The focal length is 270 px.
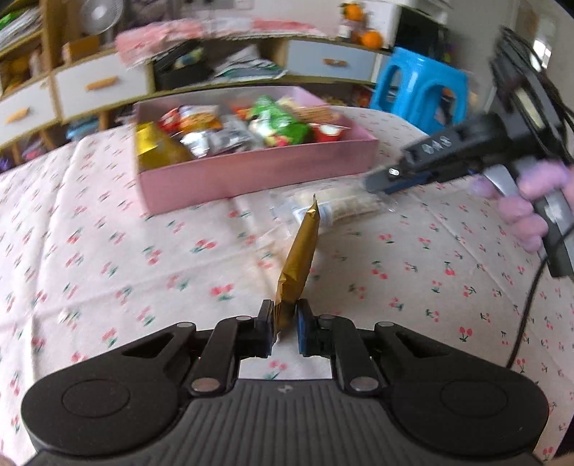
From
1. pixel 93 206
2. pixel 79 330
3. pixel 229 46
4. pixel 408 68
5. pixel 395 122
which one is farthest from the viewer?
pixel 229 46

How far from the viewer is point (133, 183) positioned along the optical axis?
0.237 meters

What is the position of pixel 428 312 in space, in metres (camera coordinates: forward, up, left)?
(0.177, -0.059, -0.107)

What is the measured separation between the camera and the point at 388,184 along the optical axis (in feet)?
0.667

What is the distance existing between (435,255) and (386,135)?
10.03 inches

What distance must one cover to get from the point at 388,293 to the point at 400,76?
1.337m

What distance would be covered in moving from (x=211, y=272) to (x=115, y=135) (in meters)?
0.283

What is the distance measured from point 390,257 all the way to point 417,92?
88.4cm

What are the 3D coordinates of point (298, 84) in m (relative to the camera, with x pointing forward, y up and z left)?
(1.089, 0.673, -0.052)

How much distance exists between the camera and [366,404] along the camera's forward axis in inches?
1.98

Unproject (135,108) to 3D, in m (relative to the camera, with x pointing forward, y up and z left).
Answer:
(0.271, 0.157, 0.187)

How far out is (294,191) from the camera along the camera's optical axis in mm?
258

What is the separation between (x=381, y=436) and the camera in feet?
0.130

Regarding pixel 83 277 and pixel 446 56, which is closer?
pixel 83 277

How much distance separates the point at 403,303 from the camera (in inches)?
7.13

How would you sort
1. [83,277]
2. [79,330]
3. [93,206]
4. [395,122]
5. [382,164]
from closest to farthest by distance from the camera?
1. [79,330]
2. [83,277]
3. [93,206]
4. [382,164]
5. [395,122]

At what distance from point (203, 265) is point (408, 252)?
16.9cm

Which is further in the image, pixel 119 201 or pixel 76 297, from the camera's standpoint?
pixel 119 201

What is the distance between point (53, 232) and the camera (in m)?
0.182

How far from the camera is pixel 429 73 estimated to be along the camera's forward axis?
0.745m

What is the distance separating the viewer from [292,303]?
0.144 meters

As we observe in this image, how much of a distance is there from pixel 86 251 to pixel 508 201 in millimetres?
334
